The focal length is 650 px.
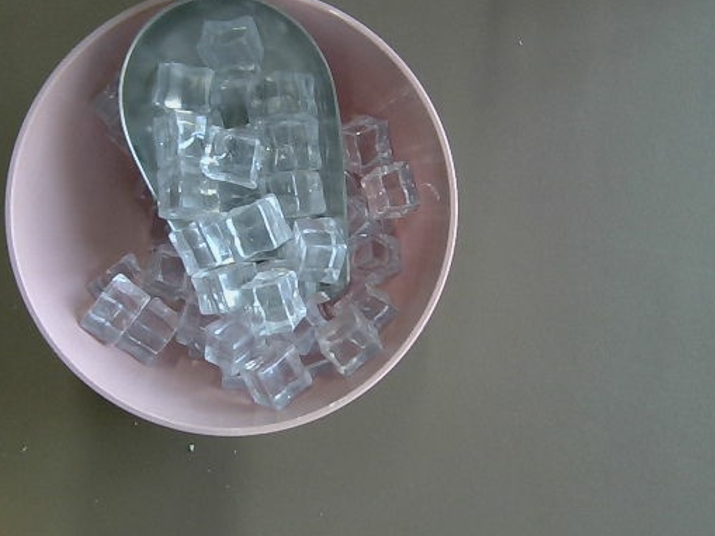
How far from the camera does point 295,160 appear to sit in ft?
0.95

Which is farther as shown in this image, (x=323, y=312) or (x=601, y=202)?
(x=601, y=202)

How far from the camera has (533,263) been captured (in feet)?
1.26

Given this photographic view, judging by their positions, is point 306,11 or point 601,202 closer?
point 306,11

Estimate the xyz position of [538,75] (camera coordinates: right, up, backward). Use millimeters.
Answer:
(106, 113, -388)

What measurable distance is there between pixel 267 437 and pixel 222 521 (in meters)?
0.06

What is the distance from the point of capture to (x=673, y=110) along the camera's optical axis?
39.0cm

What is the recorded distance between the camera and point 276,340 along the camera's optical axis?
0.970 feet

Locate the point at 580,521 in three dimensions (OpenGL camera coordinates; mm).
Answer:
(128, -146, -381)

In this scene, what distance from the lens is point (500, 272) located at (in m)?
0.38

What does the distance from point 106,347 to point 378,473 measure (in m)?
0.17

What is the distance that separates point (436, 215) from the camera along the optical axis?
1.004 feet

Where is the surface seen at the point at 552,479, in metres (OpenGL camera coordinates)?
(0.112, -0.122, -0.381)

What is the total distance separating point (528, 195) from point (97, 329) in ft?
0.82

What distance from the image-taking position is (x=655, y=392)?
1.261 ft

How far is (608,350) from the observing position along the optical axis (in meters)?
0.38

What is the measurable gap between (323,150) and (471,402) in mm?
177

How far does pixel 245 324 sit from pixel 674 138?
275 mm

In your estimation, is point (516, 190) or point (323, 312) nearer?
point (323, 312)

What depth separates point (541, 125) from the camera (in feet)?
1.27

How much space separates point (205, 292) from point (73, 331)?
6.5 cm
